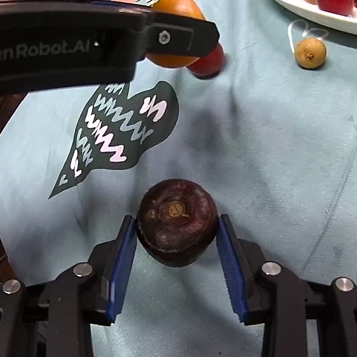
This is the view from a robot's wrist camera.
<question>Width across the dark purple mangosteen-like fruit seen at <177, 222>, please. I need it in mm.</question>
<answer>~39 millimeters</answer>
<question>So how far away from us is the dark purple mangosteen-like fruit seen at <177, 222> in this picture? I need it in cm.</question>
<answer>~11.0 centimeters</answer>
